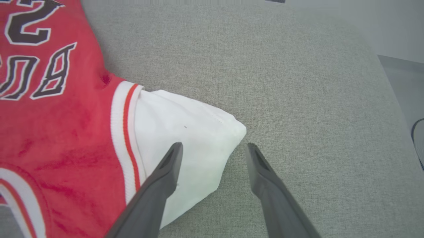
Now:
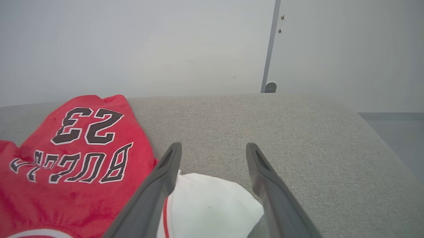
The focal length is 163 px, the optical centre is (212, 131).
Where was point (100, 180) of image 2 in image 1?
[32, 95]
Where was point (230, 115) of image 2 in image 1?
[219, 23]
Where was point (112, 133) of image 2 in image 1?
[47, 30]
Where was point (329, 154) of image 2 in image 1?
[331, 89]
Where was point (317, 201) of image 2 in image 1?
[304, 140]
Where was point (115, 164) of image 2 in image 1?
[53, 73]
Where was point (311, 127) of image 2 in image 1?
[319, 53]
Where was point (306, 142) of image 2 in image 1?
[308, 71]
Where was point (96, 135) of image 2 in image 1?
[22, 31]
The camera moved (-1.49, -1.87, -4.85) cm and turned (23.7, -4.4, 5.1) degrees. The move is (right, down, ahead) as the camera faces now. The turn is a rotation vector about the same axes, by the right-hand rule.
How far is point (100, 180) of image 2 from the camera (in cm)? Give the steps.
Match in image 1: (32, 95)
Lens distortion: too large to triangulate
Depth by eye ~ 19.6 cm
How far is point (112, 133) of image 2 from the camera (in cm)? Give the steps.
Match in image 1: (47, 30)
Lens distortion: too large to triangulate
Depth by eye ~ 25.2 cm
